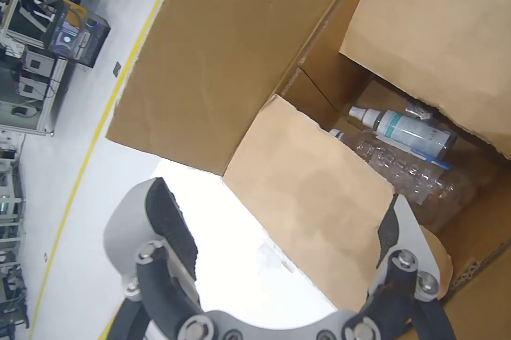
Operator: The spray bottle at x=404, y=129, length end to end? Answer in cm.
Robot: about 14.0 centimeters
